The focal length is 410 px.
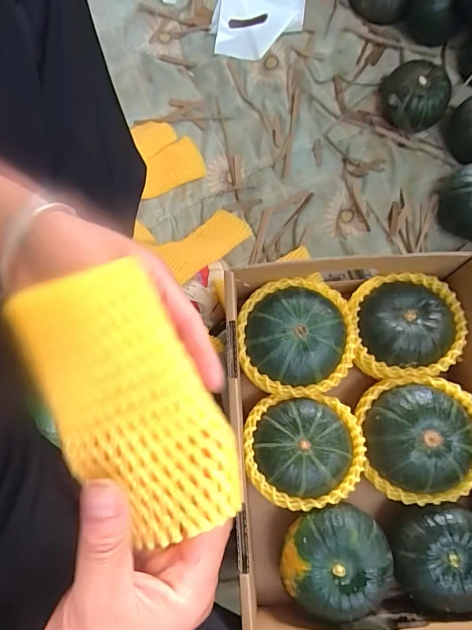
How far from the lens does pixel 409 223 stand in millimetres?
611

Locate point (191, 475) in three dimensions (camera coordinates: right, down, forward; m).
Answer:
(-0.022, 0.079, 0.191)

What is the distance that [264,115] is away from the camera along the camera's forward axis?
0.657 m

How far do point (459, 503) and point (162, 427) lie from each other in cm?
34.3

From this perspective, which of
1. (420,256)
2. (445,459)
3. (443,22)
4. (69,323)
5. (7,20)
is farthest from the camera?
(443,22)

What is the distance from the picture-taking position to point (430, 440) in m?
0.374

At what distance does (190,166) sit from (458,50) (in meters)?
0.481

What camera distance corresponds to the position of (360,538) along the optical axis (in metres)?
0.346

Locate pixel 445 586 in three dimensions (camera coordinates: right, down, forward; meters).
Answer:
(0.187, 0.242, 0.342)

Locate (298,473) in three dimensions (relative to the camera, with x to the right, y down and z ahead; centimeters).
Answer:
(5.9, 15.1, 37.2)

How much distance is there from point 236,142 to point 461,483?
55.2cm

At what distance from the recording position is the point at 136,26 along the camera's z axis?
701mm

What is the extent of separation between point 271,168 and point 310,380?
36.4cm

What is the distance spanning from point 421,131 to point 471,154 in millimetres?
80

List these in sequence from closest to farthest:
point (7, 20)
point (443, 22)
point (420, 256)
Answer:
point (7, 20)
point (420, 256)
point (443, 22)

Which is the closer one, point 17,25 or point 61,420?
point 61,420

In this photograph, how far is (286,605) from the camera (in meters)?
0.379

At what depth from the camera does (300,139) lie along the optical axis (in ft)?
2.155

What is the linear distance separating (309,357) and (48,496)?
0.888ft

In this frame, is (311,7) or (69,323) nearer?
(69,323)

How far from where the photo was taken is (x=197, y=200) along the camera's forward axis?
0.622 metres

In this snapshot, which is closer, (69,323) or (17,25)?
(69,323)

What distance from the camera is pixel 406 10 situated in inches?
27.98
